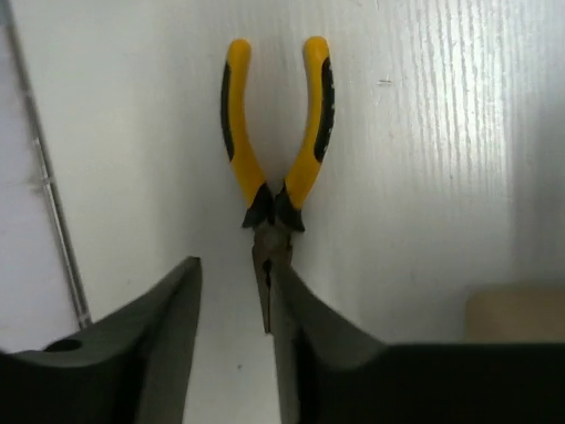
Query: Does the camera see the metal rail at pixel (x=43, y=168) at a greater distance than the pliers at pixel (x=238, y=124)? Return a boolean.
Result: true
